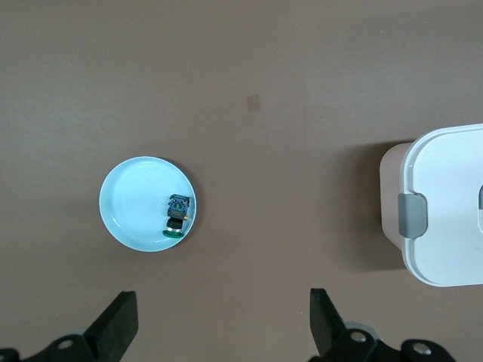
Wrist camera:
range to the light-blue plate near x=136, y=190 from gripper tips (mm): 449
